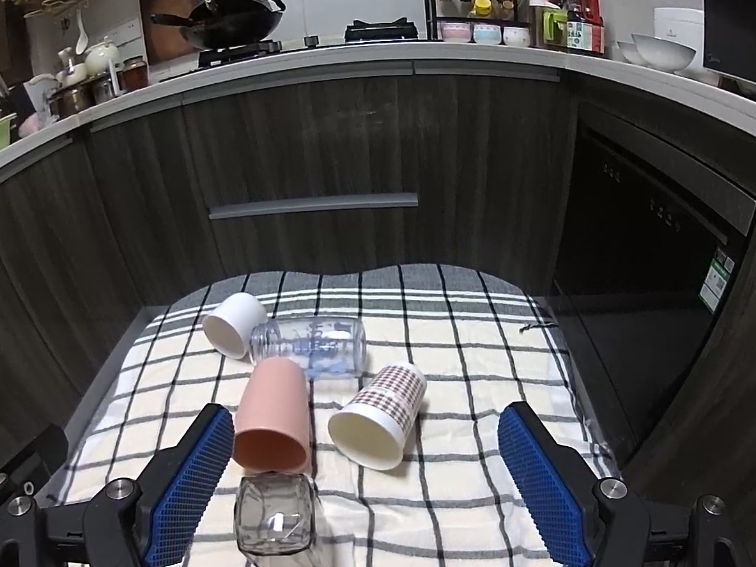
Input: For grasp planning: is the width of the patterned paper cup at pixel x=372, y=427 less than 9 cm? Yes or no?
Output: Yes.
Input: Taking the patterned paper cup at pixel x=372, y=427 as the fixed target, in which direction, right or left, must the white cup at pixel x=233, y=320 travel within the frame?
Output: Right.
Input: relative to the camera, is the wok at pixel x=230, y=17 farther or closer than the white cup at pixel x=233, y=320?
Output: Farther.
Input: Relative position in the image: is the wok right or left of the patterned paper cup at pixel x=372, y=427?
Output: Left.
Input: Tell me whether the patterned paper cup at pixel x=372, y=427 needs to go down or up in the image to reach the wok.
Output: Up.
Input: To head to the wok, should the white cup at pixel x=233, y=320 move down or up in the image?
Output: Up.
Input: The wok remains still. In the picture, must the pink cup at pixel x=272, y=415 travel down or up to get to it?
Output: Up.
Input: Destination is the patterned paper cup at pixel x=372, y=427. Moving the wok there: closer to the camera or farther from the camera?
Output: Closer.
